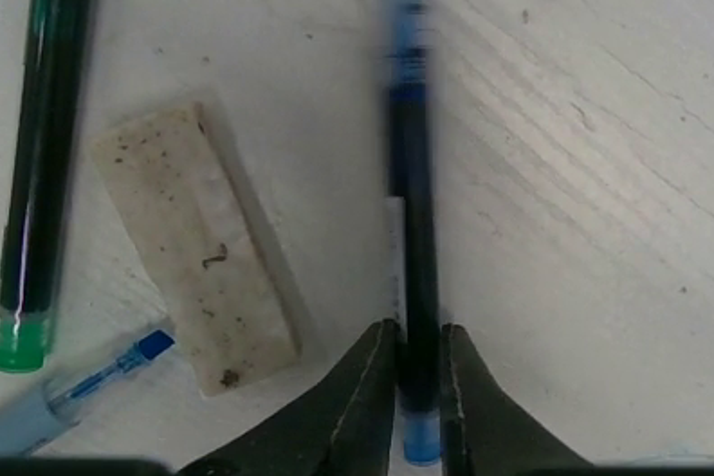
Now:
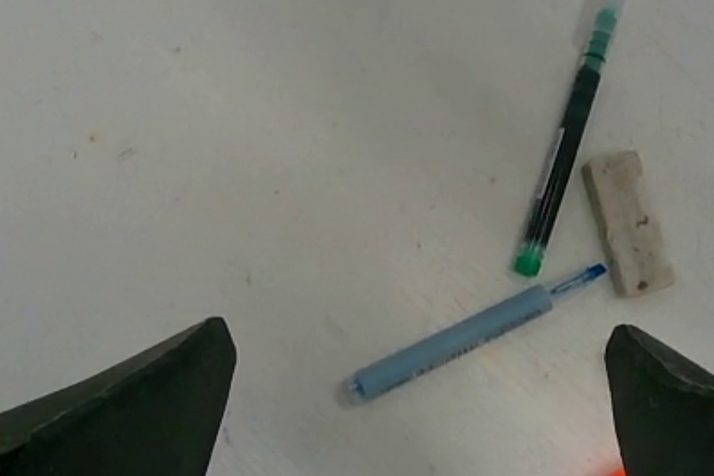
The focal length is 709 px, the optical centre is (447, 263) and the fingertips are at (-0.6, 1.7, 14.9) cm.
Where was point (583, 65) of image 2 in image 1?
out of view
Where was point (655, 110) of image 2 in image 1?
out of view
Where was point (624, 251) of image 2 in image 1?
[187, 318]
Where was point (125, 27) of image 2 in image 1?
out of view
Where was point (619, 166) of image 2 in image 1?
[148, 147]
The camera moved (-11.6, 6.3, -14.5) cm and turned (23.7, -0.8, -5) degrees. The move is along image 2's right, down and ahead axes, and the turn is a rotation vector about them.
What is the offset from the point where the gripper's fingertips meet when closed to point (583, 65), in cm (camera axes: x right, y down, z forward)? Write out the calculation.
Same point in image 1: out of view, so can't triangulate
Depth by eye ≈ 27.9 cm
Right of the camera = (x - centre x) · depth / focal length = (583 - 447) · 27.9 / 709 = 5.4 cm
Down from the camera = (y - centre y) · depth / focal length = (65 - 263) · 27.9 / 709 = -7.8 cm
From the fingertips = (right, down, depth) - fingertips = (5.4, -7.8, 27.9) - (-0.6, 1.7, 14.9) = (6.0, -9.5, 13.0) cm
Between the fingers? no
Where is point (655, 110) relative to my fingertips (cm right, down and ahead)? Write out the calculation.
Same point in image 1: out of view, so can't triangulate
Depth by eye ≈ 28.5 cm
Right of the camera = (x - centre x) · depth / focal length = (655 - 447) · 28.5 / 709 = 8.4 cm
Down from the camera = (y - centre y) · depth / focal length = (110 - 263) · 28.5 / 709 = -6.2 cm
From the fingertips = (right, down, depth) - fingertips = (8.4, -6.2, 28.5) - (-0.6, 1.7, 14.9) = (9.0, -7.9, 13.6) cm
Between the fingers? no
